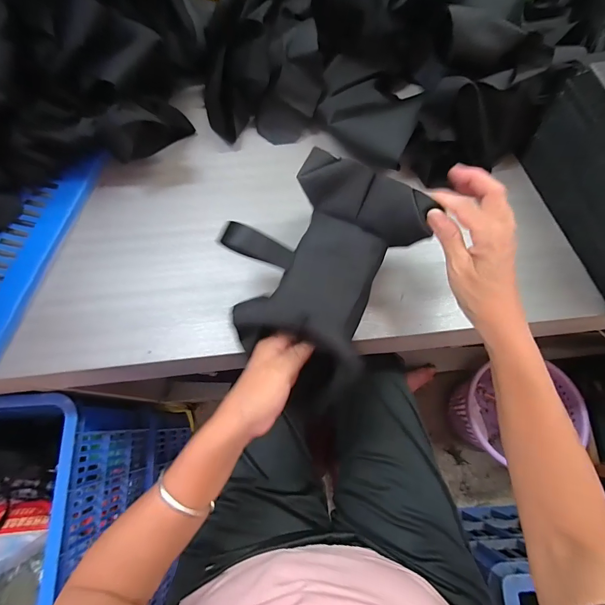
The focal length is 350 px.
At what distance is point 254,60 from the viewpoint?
438 mm

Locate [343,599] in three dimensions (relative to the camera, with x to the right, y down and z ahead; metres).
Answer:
(0.039, 0.280, 0.333)

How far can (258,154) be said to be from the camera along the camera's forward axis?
1.739 feet

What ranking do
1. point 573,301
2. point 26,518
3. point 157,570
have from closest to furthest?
point 157,570
point 573,301
point 26,518

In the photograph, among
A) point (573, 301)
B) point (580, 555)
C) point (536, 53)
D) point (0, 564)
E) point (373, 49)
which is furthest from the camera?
point (0, 564)

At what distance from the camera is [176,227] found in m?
0.501

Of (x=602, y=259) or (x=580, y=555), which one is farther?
(x=602, y=259)

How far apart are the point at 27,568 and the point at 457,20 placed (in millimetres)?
975

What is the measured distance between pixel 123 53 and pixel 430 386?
1.061 m

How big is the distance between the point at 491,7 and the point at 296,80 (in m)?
0.244

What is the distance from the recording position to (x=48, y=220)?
469mm

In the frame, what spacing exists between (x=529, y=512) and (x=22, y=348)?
58.1 cm

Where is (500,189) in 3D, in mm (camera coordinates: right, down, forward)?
(184, -105, 316)

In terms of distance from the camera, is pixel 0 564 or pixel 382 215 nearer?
pixel 382 215

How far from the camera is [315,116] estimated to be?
1.715 ft

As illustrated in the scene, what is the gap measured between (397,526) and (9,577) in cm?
60.7

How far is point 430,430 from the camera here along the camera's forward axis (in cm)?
107.4

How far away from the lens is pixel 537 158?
47.6 centimetres

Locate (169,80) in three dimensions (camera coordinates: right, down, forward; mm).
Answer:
(-202, -339, 522)

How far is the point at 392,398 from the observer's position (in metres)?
0.502

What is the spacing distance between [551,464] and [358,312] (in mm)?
218

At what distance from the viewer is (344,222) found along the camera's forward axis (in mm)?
365
